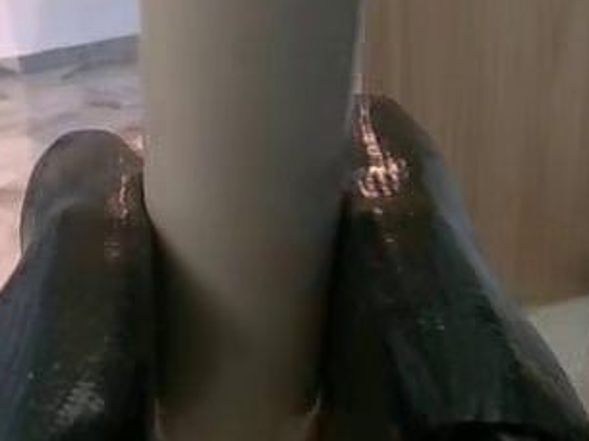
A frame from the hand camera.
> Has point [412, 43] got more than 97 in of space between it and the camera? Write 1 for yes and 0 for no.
0
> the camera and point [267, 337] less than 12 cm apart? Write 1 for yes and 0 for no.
1
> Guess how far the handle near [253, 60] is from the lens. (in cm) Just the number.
6.4
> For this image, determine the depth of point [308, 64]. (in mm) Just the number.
65
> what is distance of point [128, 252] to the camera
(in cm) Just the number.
6.9
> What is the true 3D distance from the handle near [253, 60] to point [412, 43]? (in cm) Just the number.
110.3
